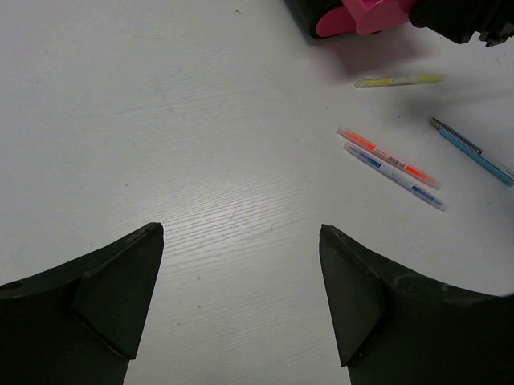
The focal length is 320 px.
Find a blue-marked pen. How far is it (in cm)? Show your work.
Location: (354, 150)
Edges: (346, 144), (445, 208)
Size in pixels = √((445 − 346)² + (208 − 144)²) = 118 px
Physical size ≈ 15.3 cm
Distance from the camera = focal length × physical size ÷ size in pixels = 320 × 15.3 ÷ 118 = 41.5 cm
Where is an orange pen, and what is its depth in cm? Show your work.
Location: (347, 134)
Edges: (339, 129), (439, 187)
Size in pixels = √((439 − 339)² + (187 − 129)²) = 116 px
Physical size ≈ 15.2 cm
Distance from the camera = focal length × physical size ÷ size in pixels = 320 × 15.2 ÷ 116 = 41.9 cm
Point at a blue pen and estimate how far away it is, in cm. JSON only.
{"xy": [474, 151], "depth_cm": 43.4}
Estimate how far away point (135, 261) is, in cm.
11.4
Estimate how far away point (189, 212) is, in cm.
35.6
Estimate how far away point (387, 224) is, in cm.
38.6
